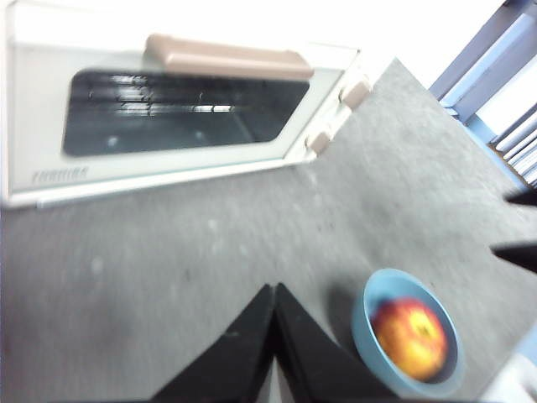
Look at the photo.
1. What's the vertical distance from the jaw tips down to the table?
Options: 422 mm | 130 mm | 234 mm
234 mm
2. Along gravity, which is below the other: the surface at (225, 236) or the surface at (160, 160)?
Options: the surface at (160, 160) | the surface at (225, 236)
the surface at (225, 236)
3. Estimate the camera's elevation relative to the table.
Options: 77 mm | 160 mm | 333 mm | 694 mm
333 mm
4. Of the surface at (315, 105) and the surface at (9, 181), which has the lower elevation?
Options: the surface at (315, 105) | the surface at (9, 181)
the surface at (9, 181)
